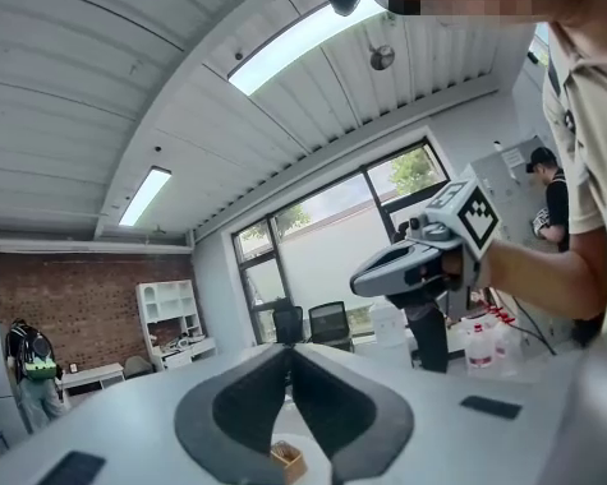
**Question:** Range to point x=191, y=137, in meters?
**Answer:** Approximately 1.61 metres.

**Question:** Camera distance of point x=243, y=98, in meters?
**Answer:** Approximately 1.45 metres.

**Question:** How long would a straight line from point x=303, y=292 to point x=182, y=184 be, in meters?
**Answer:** Approximately 2.40 metres.

